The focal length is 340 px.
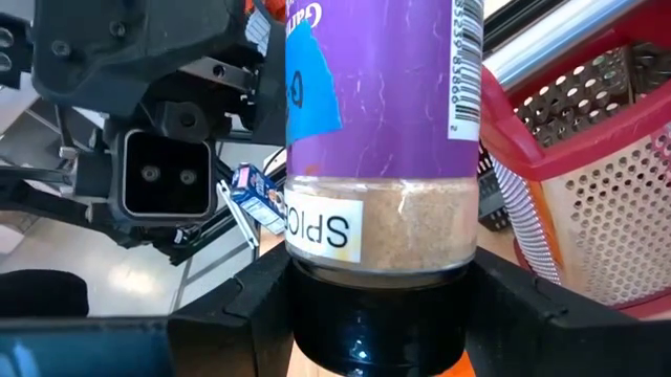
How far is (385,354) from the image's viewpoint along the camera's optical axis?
70mm

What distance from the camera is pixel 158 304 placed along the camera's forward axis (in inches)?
103.54

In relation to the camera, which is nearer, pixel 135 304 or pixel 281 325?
pixel 281 325

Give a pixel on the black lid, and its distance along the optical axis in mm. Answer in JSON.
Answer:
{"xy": [377, 325], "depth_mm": 69}

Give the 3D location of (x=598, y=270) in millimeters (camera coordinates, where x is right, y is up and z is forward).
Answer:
(186, -57, 239)

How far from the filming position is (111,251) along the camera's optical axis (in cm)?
377.2

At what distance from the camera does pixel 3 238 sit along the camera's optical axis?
356.5cm

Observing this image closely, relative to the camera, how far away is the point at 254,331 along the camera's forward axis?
61 millimetres

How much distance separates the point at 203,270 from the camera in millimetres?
2528

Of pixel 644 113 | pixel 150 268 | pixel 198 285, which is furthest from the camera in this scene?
pixel 150 268

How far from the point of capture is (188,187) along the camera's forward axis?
17.0cm

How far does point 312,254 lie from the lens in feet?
0.242

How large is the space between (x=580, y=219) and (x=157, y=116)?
244 millimetres

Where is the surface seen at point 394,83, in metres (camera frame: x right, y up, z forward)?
(0.011, 0.020, 0.064)

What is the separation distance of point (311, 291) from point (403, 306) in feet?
0.067

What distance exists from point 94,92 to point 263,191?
19.15 inches

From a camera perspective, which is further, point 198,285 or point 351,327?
point 198,285

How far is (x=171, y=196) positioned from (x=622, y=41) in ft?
0.919
